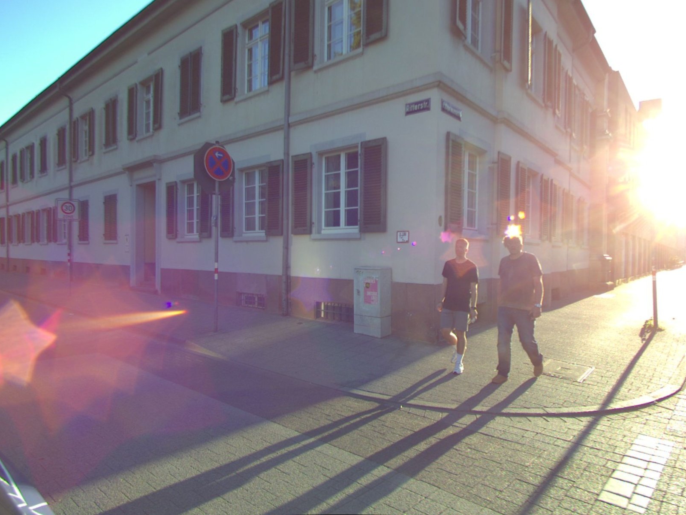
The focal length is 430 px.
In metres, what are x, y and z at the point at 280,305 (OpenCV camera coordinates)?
(-1.37, 1.02, 9.38)

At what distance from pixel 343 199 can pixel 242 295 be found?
3606 mm

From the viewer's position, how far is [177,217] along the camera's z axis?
40.5 ft

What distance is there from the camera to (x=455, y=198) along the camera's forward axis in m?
7.24

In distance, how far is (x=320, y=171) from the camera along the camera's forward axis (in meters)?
8.70

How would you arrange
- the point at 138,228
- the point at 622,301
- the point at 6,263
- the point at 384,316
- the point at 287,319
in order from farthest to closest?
the point at 6,263
the point at 138,228
the point at 622,301
the point at 287,319
the point at 384,316

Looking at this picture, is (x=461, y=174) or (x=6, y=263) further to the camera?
(x=6, y=263)

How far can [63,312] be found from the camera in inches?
438

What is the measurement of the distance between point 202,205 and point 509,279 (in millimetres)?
8449

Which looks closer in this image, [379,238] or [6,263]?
[379,238]

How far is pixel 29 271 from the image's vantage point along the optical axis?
75.2ft

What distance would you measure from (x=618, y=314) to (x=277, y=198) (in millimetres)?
8382

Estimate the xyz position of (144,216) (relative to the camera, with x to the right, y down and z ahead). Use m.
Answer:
(-6.78, -1.35, 14.60)

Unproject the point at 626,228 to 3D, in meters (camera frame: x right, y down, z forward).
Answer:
(13.99, -1.39, 21.16)

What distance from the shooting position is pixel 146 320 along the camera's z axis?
9.07 meters

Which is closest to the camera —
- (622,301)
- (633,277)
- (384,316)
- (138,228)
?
(384,316)

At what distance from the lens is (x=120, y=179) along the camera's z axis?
15001 mm

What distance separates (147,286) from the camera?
46.3 ft

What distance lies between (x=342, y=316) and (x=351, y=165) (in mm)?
3022

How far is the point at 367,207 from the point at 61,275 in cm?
1781

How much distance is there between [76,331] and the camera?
28.2ft

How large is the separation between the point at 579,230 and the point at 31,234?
84.8 ft

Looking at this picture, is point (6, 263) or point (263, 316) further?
point (6, 263)
